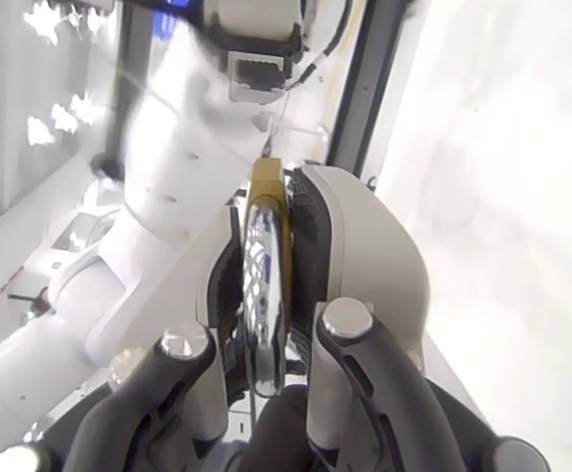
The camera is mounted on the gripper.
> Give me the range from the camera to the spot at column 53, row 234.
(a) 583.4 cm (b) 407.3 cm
a
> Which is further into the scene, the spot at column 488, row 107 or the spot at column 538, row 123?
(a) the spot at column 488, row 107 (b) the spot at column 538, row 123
a
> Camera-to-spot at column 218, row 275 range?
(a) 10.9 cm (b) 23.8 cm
a
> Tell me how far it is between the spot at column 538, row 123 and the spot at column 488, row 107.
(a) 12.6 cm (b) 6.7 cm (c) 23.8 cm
b
